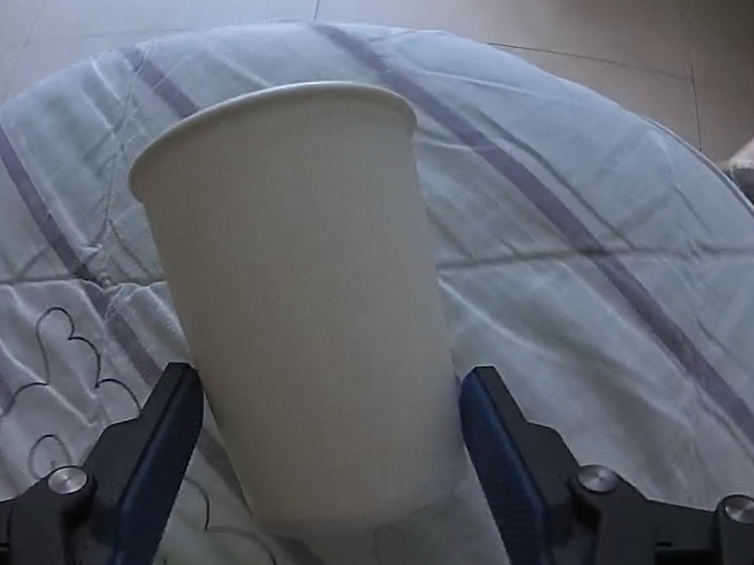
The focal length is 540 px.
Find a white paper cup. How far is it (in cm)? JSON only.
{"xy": [283, 202], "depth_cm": 10.1}
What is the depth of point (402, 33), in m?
0.193
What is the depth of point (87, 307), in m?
0.178
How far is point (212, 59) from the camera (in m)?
0.193
